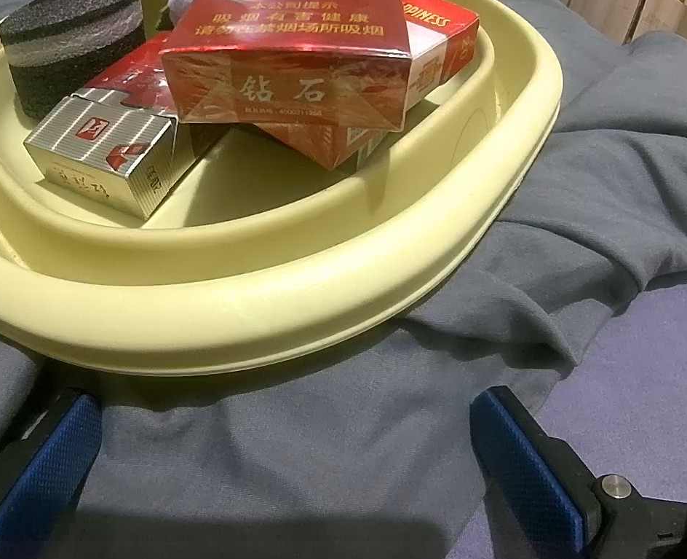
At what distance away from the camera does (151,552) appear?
8.2cm

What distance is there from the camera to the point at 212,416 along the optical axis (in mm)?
103

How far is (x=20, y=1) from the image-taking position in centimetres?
26.0

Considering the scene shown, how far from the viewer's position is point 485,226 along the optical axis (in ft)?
0.374

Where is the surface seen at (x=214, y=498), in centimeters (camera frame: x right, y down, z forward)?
(-2.8, 4.9, 9.1)

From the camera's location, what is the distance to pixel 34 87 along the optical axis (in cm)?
14.6

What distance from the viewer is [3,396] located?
8.5 centimetres

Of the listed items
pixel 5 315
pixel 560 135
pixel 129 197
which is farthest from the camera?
pixel 560 135

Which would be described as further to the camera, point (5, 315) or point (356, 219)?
point (356, 219)

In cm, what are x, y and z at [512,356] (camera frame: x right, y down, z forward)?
(4.9, 2.2, 12.3)

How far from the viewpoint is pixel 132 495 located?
89 mm

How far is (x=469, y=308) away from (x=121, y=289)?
82 millimetres

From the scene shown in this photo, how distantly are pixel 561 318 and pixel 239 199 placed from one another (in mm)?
107

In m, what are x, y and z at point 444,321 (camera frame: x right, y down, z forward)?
(0.025, 0.010, 0.112)

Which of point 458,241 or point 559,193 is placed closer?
point 458,241

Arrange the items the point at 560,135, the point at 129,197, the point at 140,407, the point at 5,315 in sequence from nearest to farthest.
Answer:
the point at 5,315, the point at 140,407, the point at 129,197, the point at 560,135

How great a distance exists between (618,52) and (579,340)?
0.972 feet

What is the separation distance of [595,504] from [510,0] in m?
0.388

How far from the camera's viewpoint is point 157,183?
137mm

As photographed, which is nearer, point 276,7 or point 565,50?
point 276,7

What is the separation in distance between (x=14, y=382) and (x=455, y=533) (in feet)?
0.375

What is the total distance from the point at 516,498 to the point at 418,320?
5.0 cm

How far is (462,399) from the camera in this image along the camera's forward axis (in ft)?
0.375
